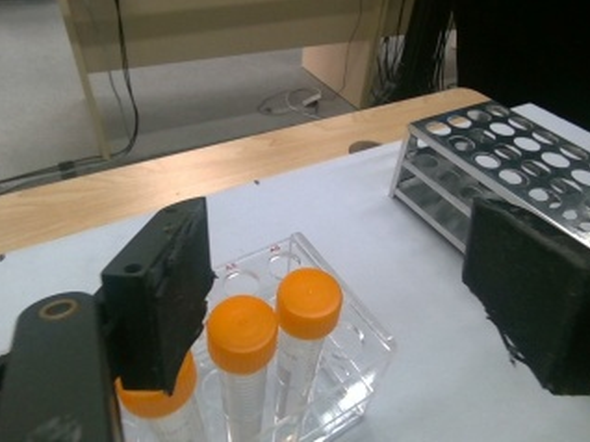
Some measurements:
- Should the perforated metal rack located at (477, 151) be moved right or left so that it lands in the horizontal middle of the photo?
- left
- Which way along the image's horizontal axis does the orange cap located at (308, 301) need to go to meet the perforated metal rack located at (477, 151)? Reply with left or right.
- right
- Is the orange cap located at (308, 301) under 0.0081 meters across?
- no
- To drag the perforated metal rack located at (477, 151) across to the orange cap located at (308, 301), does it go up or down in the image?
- down
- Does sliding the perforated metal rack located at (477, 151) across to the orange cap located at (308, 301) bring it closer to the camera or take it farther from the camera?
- closer
